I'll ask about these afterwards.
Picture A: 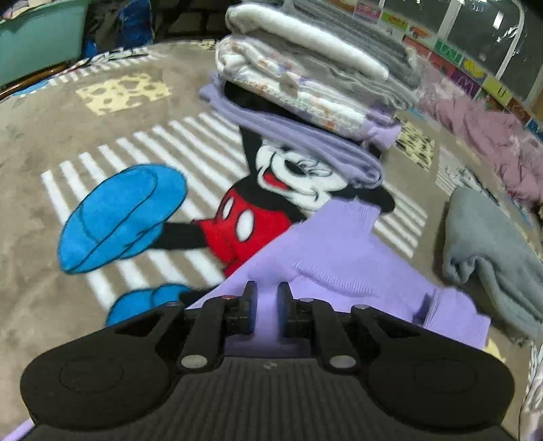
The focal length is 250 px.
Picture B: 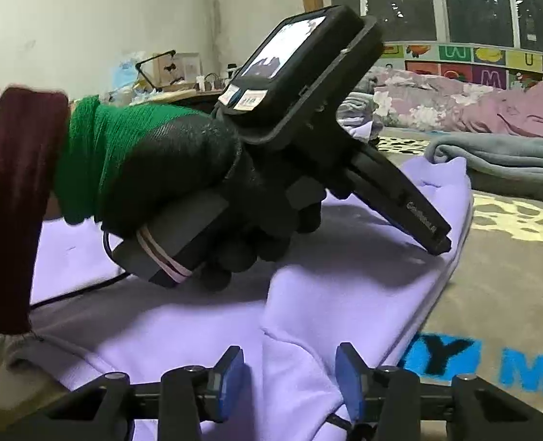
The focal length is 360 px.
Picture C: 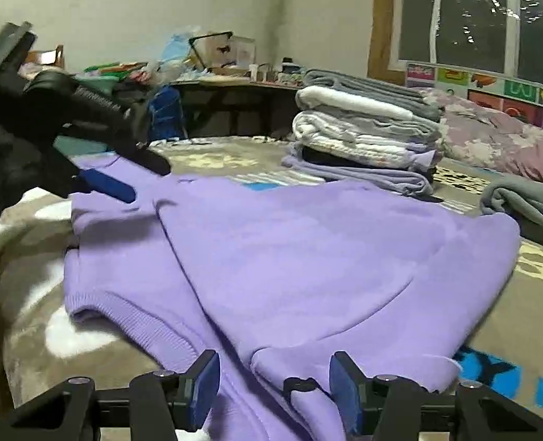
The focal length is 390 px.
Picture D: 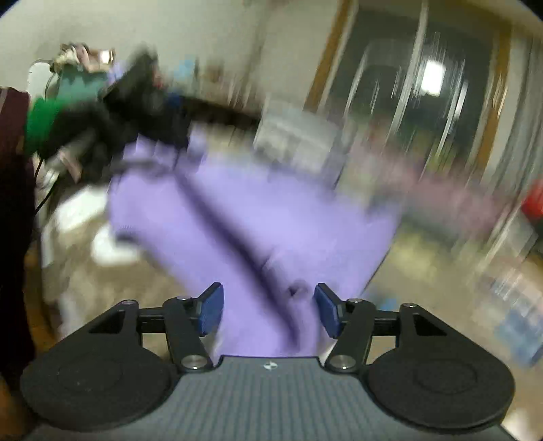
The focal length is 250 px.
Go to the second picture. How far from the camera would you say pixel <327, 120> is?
Roughly 17.2cm.
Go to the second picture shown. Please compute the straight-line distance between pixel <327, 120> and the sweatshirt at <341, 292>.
Roughly 8.8cm.
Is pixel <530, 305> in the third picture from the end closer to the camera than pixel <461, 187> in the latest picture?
Yes.
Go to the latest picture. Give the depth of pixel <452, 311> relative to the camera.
Roughly 20.5cm.
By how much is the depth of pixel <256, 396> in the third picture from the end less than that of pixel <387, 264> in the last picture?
14.2cm.
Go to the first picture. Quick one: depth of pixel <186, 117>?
Roughly 28.0cm.
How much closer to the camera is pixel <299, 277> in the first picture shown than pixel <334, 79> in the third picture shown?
51.3cm.
